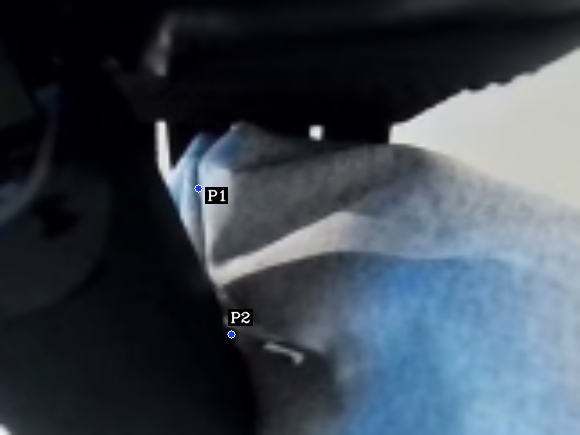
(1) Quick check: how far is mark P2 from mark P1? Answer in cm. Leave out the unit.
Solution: 3.3
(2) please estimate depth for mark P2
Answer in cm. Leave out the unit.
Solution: 8.1
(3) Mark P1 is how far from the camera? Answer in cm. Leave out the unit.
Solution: 10.0
